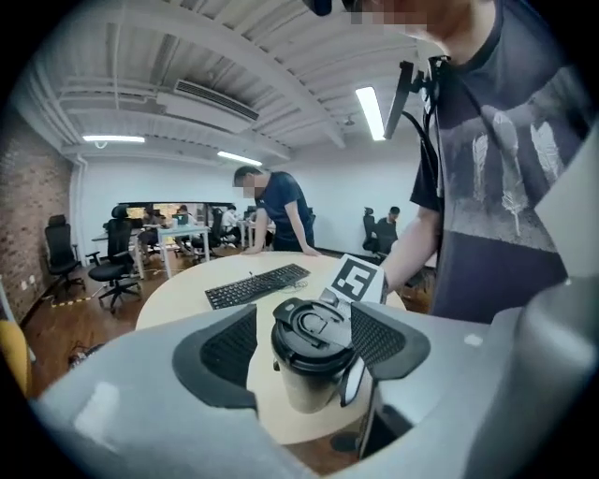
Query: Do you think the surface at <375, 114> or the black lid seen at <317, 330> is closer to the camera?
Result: the black lid seen at <317, 330>
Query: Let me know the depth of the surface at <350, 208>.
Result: Roughly 3.04 meters.
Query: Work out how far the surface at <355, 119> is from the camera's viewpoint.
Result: The camera is 2.15 meters from the surface at <355, 119>.
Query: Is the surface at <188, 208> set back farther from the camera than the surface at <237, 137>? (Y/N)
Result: Y.
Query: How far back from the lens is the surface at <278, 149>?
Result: 3.39 meters.
